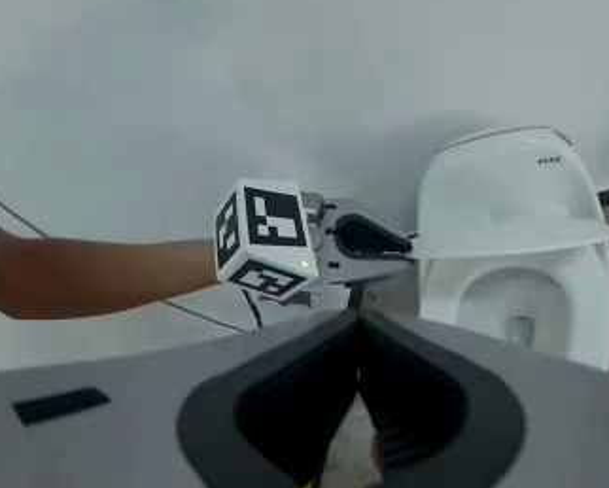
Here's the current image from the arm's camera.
For this image, determine the depth of the point at (195, 50).
Options: 31 inches | 51 inches | 11 inches | 18 inches
31 inches
Taking 30 inches as the threshold, is the toilet bowl at pixel (517, 301) beyond it from the camera?
Options: No | Yes
No
Which is farther out, the point at (354, 165) or the point at (575, 320)?
Options: the point at (354, 165) | the point at (575, 320)
the point at (354, 165)
The toilet bowl at pixel (517, 301) to the point at (195, 50), how far?
Options: 30 inches | 43 inches | 64 inches | 93 inches
43 inches
